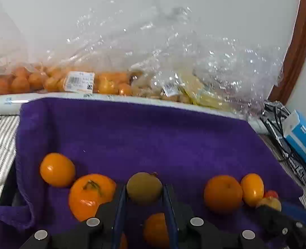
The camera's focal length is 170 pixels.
Q: Can you estimate how far the big stemmed orange at x=90, y=195 is from the purple towel at x=147, y=136?
[A] 24 centimetres
[B] 13 centimetres
[C] 7 centimetres
A: B
Q: camera-to-purple towel at x=147, y=136 minus camera-to-smaller orange at x=155, y=230?
[A] 39 centimetres
[B] 12 centimetres
[C] 22 centimetres
A: B
Q: how much deeper in the frame is the point at x=289, y=162 than the big stemmed orange at x=90, y=195
[A] 17 centimetres
[B] 8 centimetres
[C] 4 centimetres
A: A
Q: Check which of the point at x=207, y=53 and the brownish-green fruit at x=144, y=187 is farther from the camera.
[A] the brownish-green fruit at x=144, y=187
[B] the point at x=207, y=53
A: B
Q: Between the smaller orange at x=155, y=230 and the brownish-green fruit at x=144, y=187, what's the distance, in centimetres? Roughly is fine.
A: 4 centimetres.
